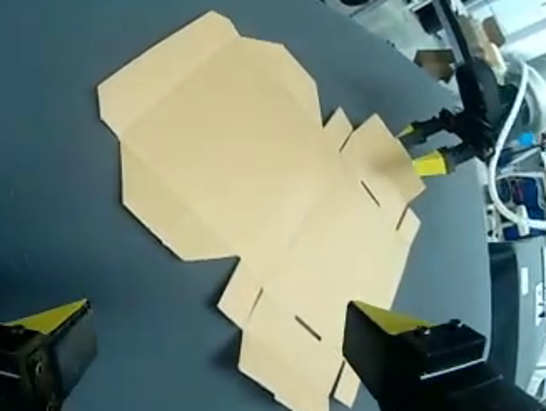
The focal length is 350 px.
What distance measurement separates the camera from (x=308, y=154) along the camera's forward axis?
1.247ft

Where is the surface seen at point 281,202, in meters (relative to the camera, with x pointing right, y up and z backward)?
(0.008, 0.002, -0.341)

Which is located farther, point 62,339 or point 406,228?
point 406,228

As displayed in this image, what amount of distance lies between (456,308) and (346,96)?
44.7cm

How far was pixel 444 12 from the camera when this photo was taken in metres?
1.321

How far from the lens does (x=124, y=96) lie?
10.04 inches

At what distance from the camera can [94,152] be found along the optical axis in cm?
23.2

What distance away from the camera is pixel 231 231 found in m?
0.298

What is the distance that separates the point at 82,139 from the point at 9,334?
0.196 metres

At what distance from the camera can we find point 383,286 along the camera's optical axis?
42.9cm

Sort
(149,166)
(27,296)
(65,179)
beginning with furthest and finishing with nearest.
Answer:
(149,166), (65,179), (27,296)

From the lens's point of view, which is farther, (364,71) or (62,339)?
(364,71)

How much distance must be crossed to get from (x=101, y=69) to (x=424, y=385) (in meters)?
0.289

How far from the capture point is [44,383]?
0.215ft

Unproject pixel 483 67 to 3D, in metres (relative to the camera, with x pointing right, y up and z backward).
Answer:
(0.270, 0.163, -0.359)

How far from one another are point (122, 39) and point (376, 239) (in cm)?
36.6

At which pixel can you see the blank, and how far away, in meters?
(254,174), 0.326 meters

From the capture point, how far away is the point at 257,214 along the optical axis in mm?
320
